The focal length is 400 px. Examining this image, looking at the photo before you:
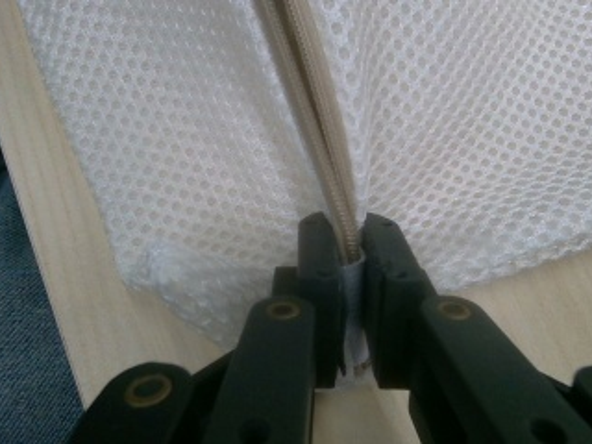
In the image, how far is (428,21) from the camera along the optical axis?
10.3 cm

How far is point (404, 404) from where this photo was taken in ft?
0.356

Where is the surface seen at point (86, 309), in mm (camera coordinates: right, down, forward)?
(-56, 23, 108)

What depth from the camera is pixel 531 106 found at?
0.324ft

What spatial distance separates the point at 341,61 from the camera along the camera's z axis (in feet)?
0.274

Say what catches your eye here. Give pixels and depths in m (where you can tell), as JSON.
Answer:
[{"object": "zipper", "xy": [309, 111], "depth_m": 0.086}, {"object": "mesh", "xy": [518, 119]}]

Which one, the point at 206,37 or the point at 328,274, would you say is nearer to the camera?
the point at 328,274

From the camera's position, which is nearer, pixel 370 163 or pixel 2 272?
pixel 370 163

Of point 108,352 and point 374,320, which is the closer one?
point 374,320

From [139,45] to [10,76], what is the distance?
1.67 inches

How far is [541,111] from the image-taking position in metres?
0.099

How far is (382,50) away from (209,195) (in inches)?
2.19

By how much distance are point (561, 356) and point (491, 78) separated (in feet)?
0.260

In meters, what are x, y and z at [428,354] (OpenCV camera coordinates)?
(0.020, 0.020, 0.061)

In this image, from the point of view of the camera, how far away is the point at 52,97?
11.3 centimetres

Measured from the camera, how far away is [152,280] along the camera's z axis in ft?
0.285

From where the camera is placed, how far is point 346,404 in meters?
0.108
